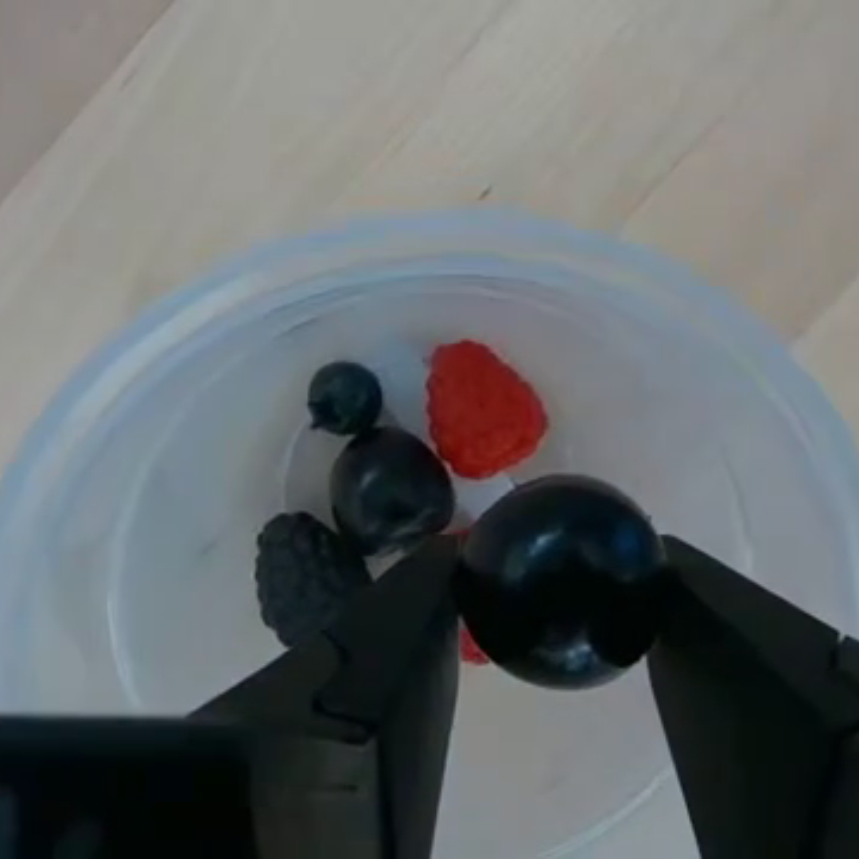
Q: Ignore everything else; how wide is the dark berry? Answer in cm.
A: 2.3 centimeters
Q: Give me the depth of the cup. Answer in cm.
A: 17.5 centimeters
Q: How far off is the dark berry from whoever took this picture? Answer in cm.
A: 9.0 centimeters
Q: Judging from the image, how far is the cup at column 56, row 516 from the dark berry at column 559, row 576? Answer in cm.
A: 13.5 centimeters
